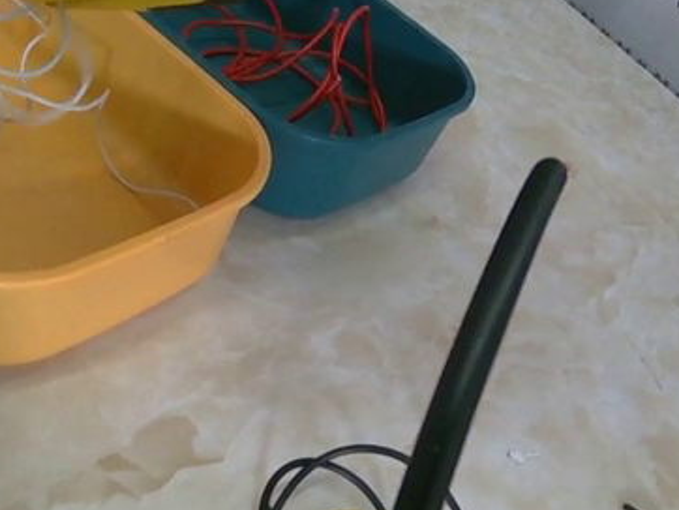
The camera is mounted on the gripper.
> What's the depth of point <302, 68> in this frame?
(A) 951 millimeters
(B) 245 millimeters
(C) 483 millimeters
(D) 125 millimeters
(C) 483 millimeters
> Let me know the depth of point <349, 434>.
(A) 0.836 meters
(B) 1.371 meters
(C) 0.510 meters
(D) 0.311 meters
(D) 0.311 meters
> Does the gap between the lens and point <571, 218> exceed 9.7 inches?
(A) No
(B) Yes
(B) Yes
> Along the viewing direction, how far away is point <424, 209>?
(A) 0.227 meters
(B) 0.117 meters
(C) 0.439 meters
(C) 0.439 meters
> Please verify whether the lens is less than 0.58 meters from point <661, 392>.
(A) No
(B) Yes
(B) Yes
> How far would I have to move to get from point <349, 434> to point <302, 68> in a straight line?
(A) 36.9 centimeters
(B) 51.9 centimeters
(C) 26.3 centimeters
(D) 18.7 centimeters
(C) 26.3 centimeters
